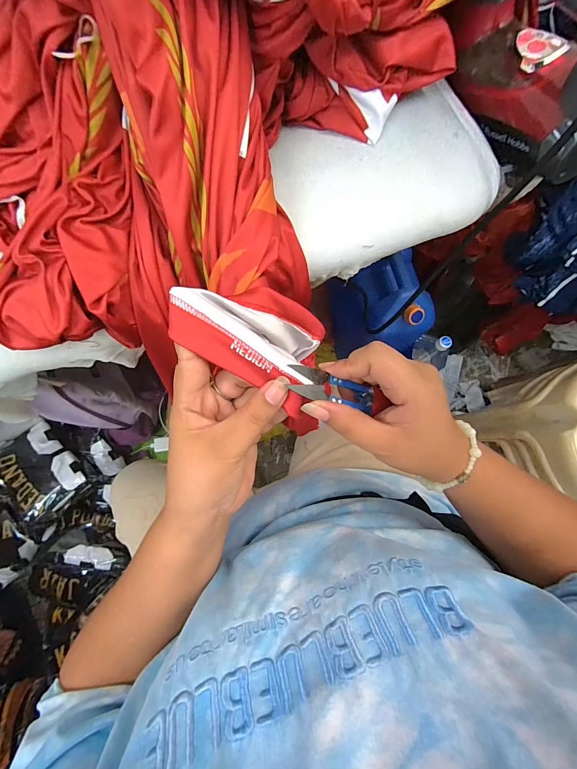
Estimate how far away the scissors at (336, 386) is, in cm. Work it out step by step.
Opposite edges: (288, 374), (374, 397)
Real span across the view ≈ 6.5 cm
Span in pixels = √((374 − 288)² + (397 − 374)²) = 89 px
Focal length ≈ 320 px
Depth = focal length × real span ÷ span in pixels = 320 × 6.5 ÷ 89 = 23.4 cm
